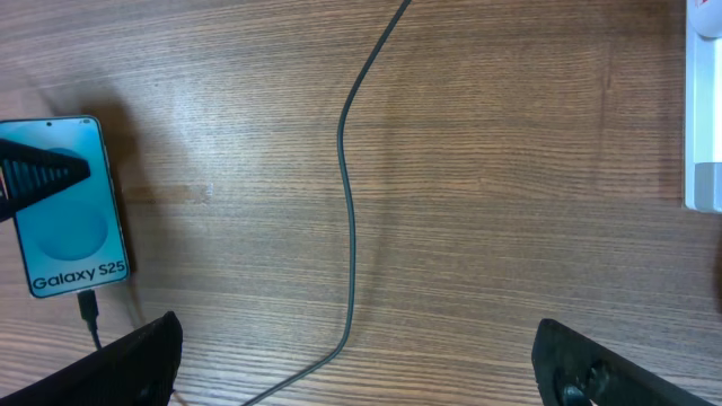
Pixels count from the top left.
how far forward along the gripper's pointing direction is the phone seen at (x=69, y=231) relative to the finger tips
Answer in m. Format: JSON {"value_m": 0.182}
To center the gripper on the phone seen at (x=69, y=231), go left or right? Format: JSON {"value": "left"}
